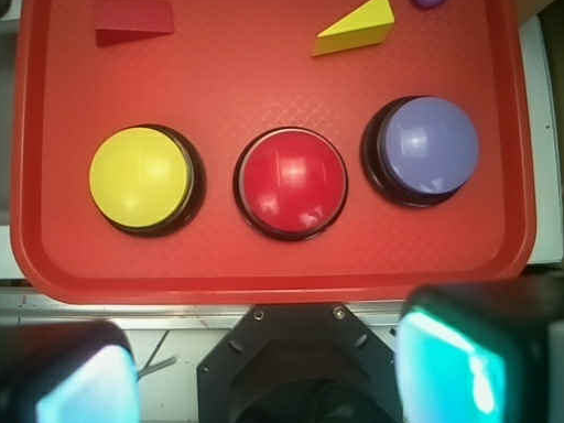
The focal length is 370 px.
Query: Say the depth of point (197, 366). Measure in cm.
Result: 26.6 centimetres or so.
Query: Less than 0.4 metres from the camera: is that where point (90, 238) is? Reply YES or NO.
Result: YES.
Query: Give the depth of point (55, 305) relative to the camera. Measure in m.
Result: Somewhere near 0.281 metres.
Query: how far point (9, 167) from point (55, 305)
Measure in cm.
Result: Looks like 12.2 centimetres.
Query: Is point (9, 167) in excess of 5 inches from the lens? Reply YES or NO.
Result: YES.
